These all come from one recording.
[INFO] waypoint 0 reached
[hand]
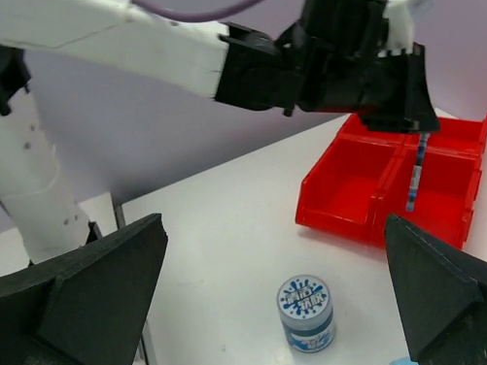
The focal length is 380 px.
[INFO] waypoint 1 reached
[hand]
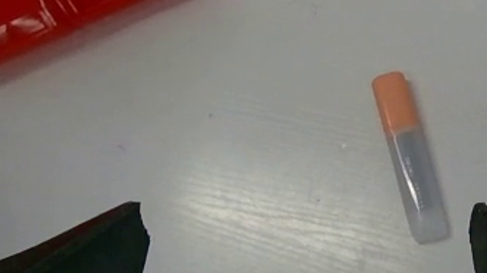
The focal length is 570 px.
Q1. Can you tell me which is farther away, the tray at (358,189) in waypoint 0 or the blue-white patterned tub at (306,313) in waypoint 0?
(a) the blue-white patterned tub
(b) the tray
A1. b

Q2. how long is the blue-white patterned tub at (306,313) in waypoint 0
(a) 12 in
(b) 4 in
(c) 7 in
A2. b

